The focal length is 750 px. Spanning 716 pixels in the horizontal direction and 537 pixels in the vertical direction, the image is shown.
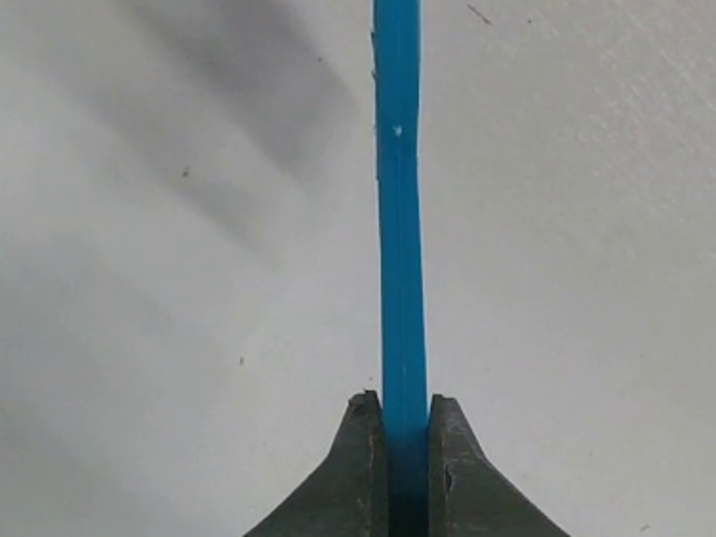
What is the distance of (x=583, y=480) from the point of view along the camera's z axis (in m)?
0.302

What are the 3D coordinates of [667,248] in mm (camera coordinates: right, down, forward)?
(123, -8, 286)

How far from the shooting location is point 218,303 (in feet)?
0.914

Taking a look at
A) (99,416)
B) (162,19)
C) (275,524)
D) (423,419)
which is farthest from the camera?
(99,416)

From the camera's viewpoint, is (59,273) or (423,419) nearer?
(423,419)

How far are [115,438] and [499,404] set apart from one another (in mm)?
149

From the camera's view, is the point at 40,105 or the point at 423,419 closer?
the point at 423,419

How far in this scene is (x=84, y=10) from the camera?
0.259m

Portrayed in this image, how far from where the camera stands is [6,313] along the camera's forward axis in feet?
0.900

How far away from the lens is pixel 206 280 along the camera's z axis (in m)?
0.277

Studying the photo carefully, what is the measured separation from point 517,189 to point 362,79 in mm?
70

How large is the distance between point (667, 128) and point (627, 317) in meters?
0.075

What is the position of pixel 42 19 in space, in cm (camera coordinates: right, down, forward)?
(-10.3, -8.1, 25.8)

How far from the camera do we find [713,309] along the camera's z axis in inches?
11.51

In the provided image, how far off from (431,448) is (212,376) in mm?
187

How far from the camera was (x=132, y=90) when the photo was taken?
0.264 metres

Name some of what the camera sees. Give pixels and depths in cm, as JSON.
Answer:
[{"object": "thin blue brush", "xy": [398, 136], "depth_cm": 13.9}]

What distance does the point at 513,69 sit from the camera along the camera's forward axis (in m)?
0.271
